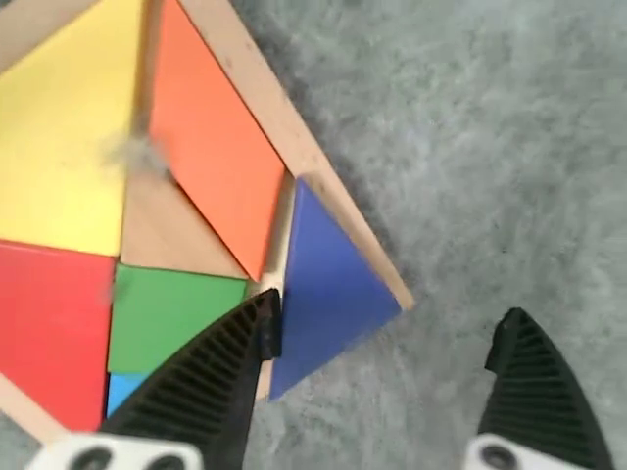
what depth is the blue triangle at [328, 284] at 4.8 inches
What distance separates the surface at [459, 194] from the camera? 5.3 inches
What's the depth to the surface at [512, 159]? 5.2 inches
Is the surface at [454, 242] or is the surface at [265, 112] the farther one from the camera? the surface at [454, 242]
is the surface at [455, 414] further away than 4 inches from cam yes
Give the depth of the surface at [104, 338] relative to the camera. 5.0 inches
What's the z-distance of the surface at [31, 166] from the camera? 4.3 inches
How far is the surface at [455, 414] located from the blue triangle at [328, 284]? 3.2 inches
